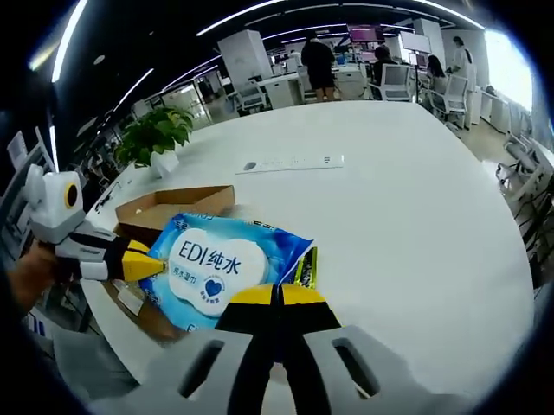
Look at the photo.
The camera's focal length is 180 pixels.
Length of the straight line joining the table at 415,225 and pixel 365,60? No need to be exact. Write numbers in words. Three thousand fifty-five millimetres.
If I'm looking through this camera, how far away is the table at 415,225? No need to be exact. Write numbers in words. Two hundred thirty-three millimetres.
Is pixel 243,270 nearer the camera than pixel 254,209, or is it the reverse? Pixel 243,270.
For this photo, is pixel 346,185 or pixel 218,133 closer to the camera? Pixel 346,185.
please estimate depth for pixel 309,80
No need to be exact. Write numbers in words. Two thousand two hundred fifty millimetres.
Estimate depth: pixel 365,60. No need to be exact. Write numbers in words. One thousand nine hundred twenty-five millimetres.
